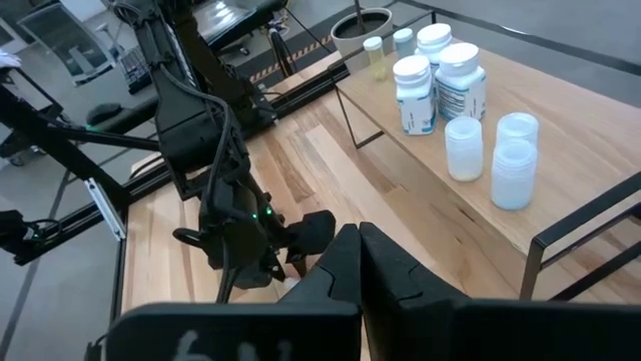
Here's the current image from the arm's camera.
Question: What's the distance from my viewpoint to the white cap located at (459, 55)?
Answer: The depth is 13 in.

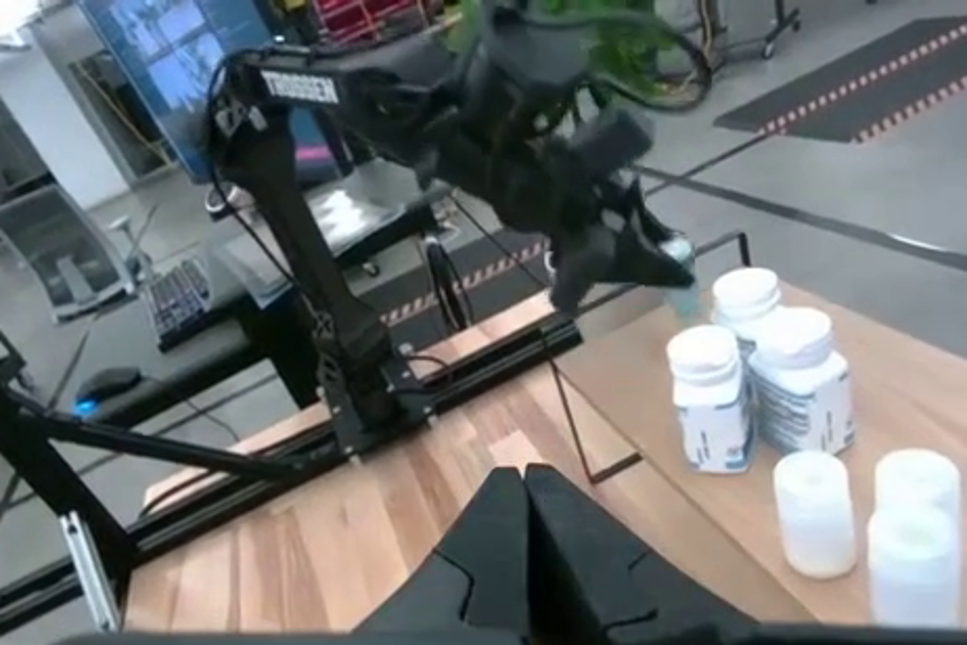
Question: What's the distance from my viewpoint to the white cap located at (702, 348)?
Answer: The depth is 16 in.

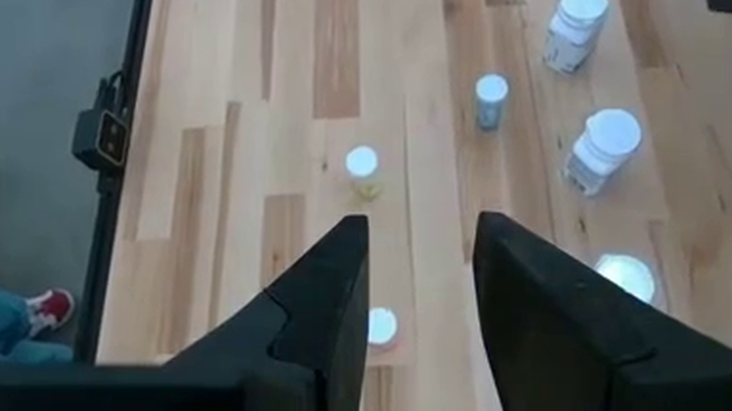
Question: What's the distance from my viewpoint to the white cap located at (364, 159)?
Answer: The depth is 20 in.

